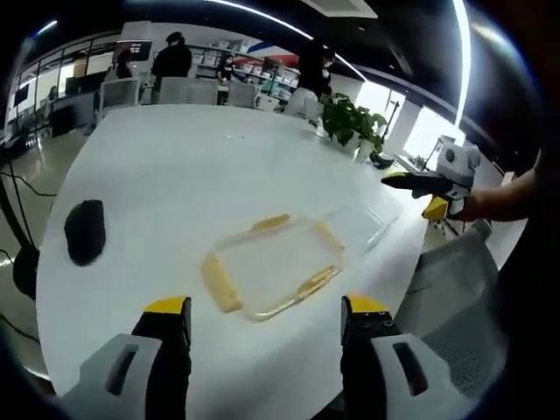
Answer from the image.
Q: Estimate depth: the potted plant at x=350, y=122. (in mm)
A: 748 millimeters
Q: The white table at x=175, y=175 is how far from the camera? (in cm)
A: 30.1 centimeters
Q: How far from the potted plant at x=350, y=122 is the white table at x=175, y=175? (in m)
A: 0.784 meters
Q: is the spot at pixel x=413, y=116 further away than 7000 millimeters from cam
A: Nope
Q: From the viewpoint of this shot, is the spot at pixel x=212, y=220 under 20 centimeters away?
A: Nope
